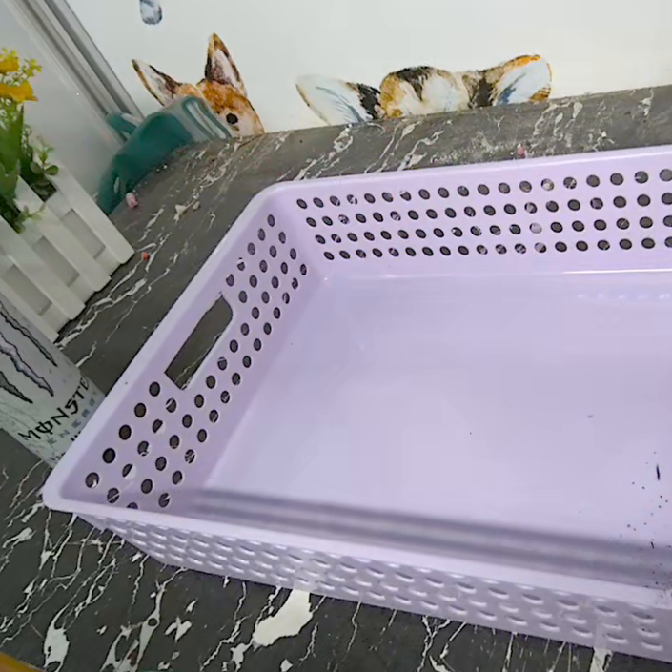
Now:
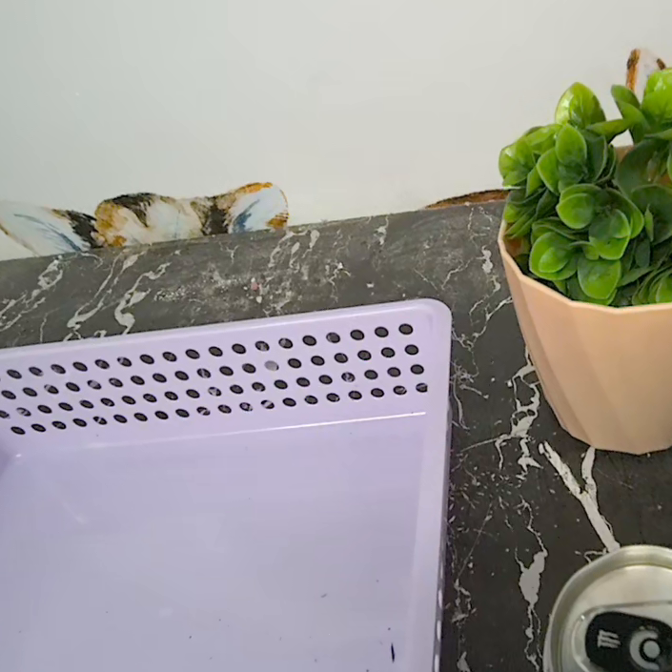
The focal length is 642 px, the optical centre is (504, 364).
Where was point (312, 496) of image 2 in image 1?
[579, 332]
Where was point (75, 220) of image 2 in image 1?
[363, 93]
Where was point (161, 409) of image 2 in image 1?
[446, 245]
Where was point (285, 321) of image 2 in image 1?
[573, 160]
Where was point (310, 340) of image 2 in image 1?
[593, 181]
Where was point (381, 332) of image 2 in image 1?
[666, 175]
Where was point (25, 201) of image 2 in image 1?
[325, 74]
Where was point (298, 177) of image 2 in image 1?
[565, 50]
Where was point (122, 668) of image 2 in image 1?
[415, 448]
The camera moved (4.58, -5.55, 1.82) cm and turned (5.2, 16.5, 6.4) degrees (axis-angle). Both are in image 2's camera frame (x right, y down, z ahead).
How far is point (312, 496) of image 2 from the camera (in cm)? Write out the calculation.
Match in image 1: (579, 332)
Lens distortion: small, but non-square pixels can throw off triangulation
Estimated depth ~ 39.3 cm
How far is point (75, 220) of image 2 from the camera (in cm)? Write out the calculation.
Match in image 1: (363, 93)
Lens distortion: small, but non-square pixels can throw off triangulation
Estimated depth ~ 65.1 cm
